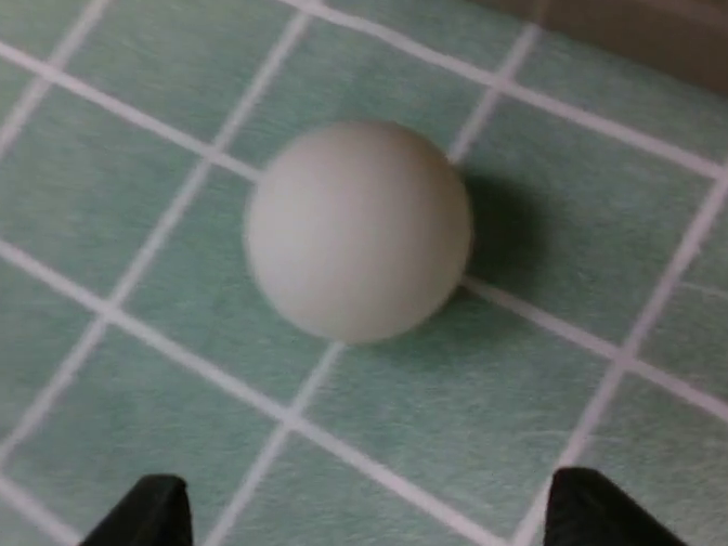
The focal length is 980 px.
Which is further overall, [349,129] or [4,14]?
[4,14]

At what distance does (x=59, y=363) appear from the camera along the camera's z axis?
0.21m

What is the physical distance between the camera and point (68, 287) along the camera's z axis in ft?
0.72

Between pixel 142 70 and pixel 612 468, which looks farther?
pixel 142 70

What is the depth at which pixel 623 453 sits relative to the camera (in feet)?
0.59

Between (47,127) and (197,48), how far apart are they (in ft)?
0.14

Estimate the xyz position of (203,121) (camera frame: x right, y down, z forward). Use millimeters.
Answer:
(-37, -35, 226)

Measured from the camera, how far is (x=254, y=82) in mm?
226

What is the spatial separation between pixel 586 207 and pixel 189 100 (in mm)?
95

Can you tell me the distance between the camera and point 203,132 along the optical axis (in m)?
0.23

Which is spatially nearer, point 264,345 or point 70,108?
point 264,345

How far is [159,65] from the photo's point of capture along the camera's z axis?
0.23 metres

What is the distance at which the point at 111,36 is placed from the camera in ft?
0.79

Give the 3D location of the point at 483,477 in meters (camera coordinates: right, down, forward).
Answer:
(0.022, 0.038, 0.184)

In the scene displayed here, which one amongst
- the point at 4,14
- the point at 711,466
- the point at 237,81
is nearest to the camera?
the point at 711,466

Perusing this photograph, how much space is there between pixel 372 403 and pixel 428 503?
2.2cm

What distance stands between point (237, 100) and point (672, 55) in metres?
0.09

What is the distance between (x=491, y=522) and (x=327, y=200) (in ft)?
0.22

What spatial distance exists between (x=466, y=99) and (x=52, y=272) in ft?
0.33

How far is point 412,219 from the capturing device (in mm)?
168

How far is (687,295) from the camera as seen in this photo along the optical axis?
0.19 meters

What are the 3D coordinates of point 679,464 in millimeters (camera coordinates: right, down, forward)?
(56, 34, 177)

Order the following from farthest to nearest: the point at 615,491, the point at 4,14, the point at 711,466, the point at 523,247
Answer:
the point at 4,14 > the point at 523,247 > the point at 711,466 > the point at 615,491
